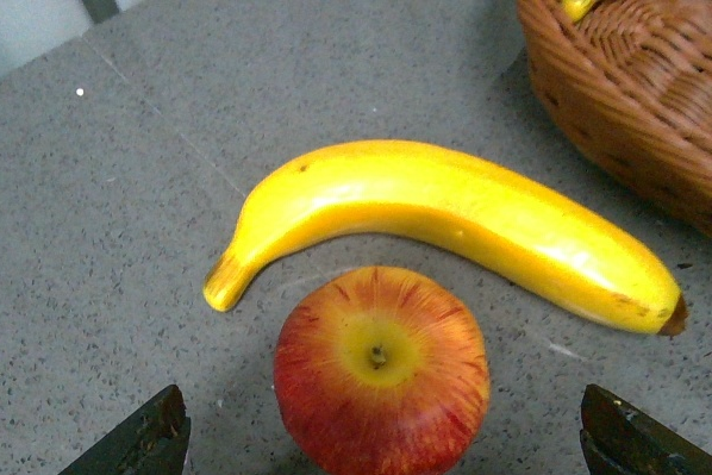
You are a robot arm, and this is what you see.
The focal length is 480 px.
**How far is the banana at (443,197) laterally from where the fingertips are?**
3.7 centimetres to the right

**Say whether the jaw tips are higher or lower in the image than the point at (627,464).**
Higher

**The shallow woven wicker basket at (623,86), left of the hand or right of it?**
Right

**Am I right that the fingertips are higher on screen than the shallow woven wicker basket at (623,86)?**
No

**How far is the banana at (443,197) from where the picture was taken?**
19.4 centimetres

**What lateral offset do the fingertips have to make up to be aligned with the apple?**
0.6 centimetres to the right

